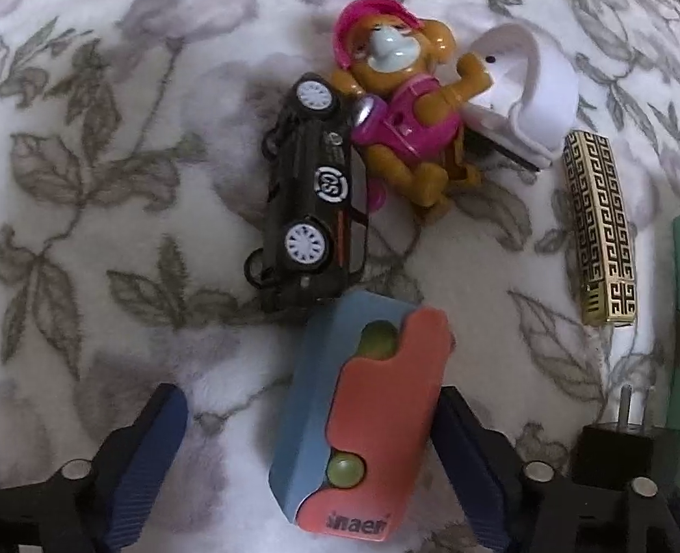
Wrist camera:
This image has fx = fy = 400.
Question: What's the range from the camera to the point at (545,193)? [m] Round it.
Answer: roughly 0.15 meters

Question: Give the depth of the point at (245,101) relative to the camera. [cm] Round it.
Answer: roughly 14 centimeters

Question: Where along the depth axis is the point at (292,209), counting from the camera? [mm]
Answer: roughly 99 millimeters

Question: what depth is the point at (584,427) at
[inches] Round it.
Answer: roughly 5 inches

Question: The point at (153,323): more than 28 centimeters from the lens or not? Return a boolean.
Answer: false

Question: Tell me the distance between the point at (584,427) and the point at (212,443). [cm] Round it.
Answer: roughly 14 centimeters

